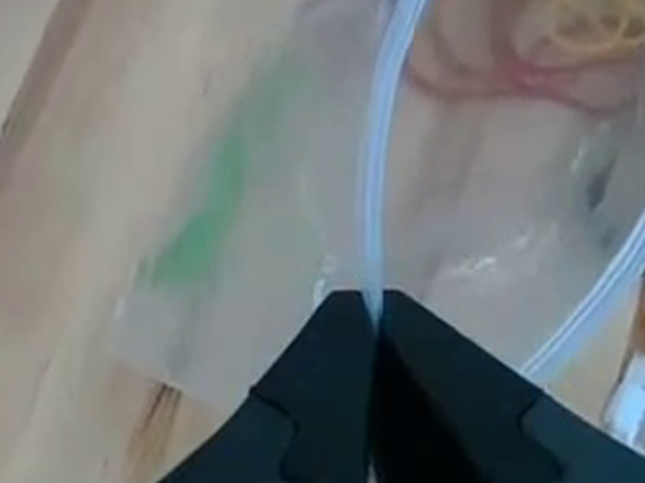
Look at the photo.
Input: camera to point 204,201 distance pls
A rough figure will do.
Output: 271 mm.
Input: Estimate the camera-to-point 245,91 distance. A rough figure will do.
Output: 277 mm.
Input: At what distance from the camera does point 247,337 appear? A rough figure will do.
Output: 268 mm.
